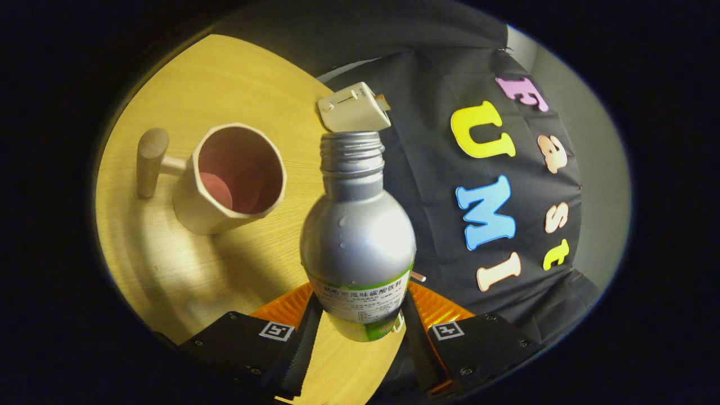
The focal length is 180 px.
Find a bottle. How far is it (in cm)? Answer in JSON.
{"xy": [358, 248], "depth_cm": 7.5}
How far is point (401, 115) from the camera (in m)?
0.720
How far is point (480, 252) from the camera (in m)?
0.698
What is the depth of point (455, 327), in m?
0.066
